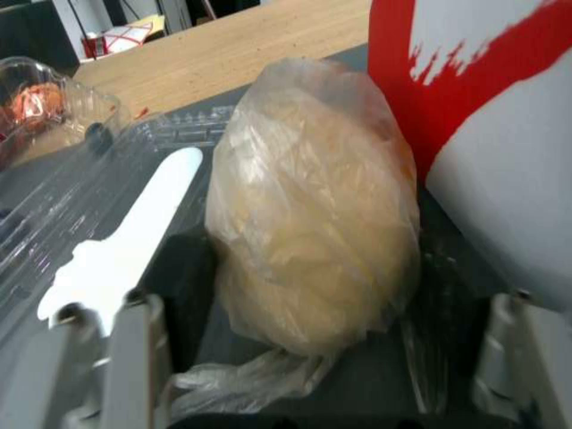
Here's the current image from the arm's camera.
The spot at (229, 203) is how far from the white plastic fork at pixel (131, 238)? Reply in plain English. From the white plastic fork at pixel (131, 238) to the spot at (229, 203) it is 0.099m.
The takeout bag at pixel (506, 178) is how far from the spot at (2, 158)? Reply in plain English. From the spot at (2, 158) to the takeout bag at pixel (506, 178) it is 0.374m.
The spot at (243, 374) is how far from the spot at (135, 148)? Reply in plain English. From the spot at (135, 148) to the spot at (243, 374) it is 0.186m.
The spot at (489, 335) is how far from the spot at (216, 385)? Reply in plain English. From the spot at (216, 385) to the spot at (489, 335) it is 0.101m.
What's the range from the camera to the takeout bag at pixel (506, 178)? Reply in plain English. Along the camera's viewing axis, the takeout bag at pixel (506, 178) is 0.081m out.
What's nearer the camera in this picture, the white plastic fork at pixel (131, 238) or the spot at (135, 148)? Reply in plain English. In this photo, of the white plastic fork at pixel (131, 238) and the spot at (135, 148), the one closer to the camera is the white plastic fork at pixel (131, 238).
